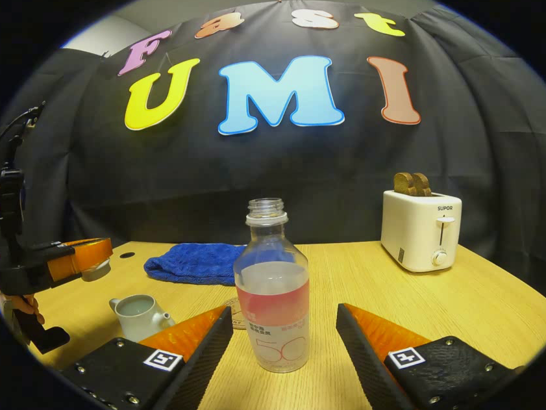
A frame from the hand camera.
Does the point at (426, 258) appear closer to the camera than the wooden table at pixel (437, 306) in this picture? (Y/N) N.
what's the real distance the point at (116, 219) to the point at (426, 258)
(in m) 0.99 m.
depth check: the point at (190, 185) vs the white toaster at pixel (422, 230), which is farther The point at (190, 185).
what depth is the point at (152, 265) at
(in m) 0.41 m.
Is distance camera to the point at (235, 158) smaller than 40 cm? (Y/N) N.
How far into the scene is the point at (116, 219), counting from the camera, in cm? 68 cm.
